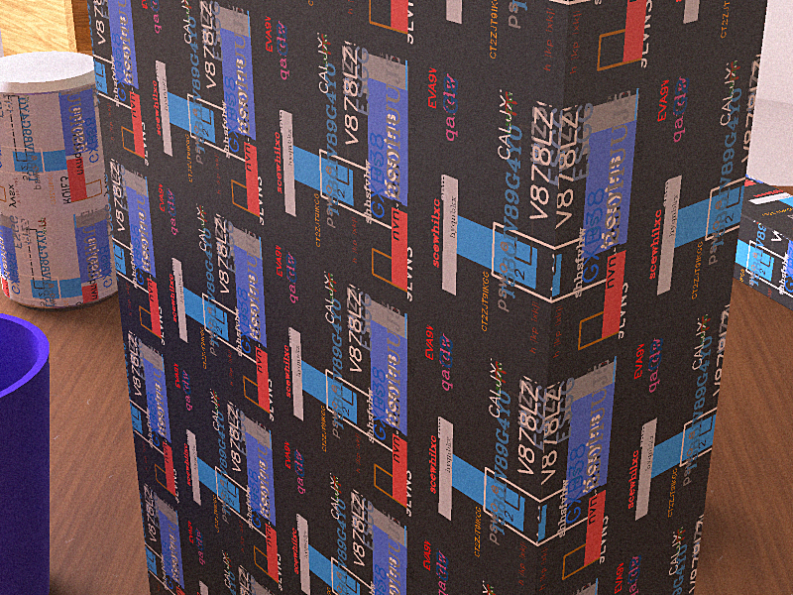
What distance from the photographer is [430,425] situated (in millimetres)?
285

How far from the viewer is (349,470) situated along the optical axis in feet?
1.04

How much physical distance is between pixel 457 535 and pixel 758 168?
289.3 centimetres

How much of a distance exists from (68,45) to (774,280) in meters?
1.72

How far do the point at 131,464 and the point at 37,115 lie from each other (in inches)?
7.35

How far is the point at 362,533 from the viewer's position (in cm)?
32.1

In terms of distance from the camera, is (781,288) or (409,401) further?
(781,288)

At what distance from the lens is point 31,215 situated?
2.073 feet

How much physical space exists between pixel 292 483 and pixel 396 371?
68mm

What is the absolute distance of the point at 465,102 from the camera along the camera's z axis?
9.65 inches

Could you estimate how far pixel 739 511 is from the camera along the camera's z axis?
49.9cm

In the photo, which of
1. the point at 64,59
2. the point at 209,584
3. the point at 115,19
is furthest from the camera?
the point at 64,59

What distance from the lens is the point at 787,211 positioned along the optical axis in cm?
68.2

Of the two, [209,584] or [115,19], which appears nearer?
[115,19]

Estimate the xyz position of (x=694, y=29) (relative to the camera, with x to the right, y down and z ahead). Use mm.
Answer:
(57, -51, 242)

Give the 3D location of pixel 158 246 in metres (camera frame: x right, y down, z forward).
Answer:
(-0.068, -0.015, 0.365)

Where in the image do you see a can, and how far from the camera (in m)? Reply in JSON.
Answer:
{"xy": [53, 184], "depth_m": 0.626}

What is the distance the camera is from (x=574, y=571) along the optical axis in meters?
0.28
